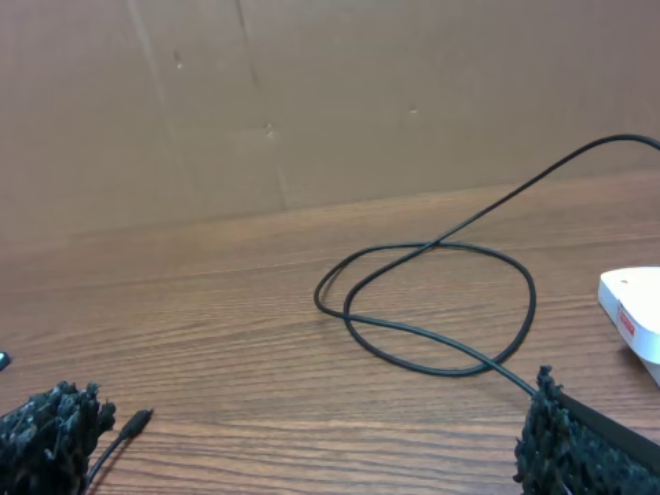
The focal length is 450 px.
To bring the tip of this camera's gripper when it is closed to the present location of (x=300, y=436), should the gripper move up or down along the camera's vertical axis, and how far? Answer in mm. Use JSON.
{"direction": "down", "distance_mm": 95}

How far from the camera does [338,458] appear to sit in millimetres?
285

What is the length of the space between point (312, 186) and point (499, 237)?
0.873 ft

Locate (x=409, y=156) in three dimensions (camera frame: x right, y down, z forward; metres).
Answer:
(0.104, -0.121, 0.596)

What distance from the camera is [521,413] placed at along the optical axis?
0.952ft

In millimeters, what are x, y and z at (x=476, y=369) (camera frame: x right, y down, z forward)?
(105, 88, 326)

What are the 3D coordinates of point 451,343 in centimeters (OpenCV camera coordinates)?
(9.3, 7.3, 34.6)

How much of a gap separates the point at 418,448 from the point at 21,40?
0.700 metres

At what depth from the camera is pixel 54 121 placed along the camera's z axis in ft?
2.087

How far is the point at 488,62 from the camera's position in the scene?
53.2 cm

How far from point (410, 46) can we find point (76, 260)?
1.779ft

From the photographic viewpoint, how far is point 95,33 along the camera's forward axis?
573 mm

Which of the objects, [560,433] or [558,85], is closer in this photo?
[560,433]

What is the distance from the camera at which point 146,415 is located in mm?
336

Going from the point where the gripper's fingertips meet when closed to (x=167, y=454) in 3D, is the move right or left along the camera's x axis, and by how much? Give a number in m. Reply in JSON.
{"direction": "left", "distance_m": 0.111}

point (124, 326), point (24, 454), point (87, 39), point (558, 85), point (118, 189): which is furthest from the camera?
point (118, 189)

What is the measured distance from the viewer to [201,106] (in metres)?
0.599

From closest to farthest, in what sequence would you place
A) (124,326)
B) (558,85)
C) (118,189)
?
(124,326) < (558,85) < (118,189)

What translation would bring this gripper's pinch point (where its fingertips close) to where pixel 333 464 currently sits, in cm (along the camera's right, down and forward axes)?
(0.6, 10.2, 18.6)

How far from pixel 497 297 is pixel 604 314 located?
0.080 m

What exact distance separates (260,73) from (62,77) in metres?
0.287

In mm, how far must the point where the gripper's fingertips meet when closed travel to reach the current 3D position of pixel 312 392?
252

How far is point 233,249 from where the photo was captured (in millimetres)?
571

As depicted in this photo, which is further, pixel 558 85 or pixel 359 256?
pixel 558 85

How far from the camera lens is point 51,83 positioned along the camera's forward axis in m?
0.610

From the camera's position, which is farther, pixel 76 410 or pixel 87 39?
pixel 87 39

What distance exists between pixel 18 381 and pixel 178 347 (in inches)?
6.21
